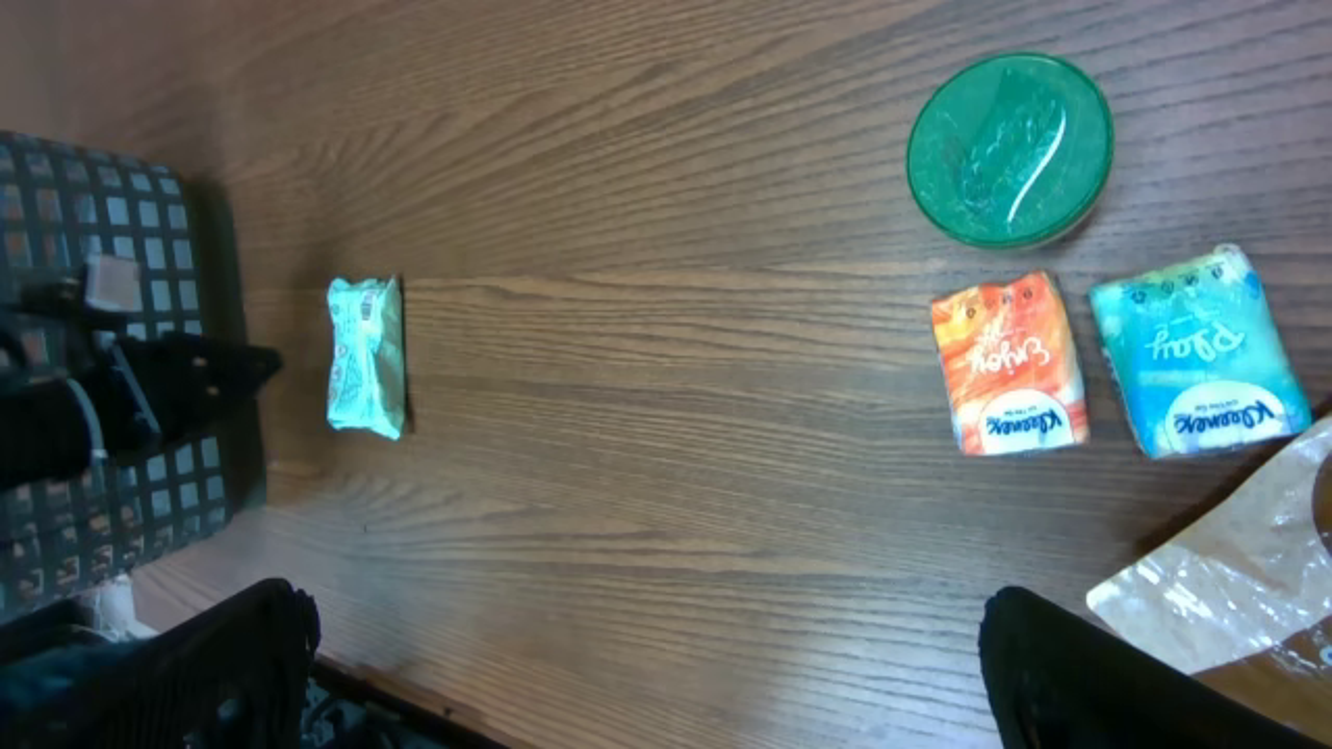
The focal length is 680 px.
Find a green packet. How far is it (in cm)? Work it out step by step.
Location: (367, 377)
Endpoints: (366, 281), (366, 427)
Apparent span = 427 - 281 = 146 px
Real span ≈ 11.4 cm
Depth = focal length * real span / apparent span = 680 * 11.4 / 146 = 53.1 cm
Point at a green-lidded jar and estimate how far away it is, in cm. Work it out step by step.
Location: (1010, 146)
Endpoints: (1010, 55), (1010, 248)
Apparent span = 248 - 55 = 193 px
Real span ≈ 6.5 cm
Depth = focal length * real span / apparent span = 680 * 6.5 / 193 = 22.9 cm
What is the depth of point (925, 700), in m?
0.355
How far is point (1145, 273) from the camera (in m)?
0.263
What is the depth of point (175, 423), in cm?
42.4
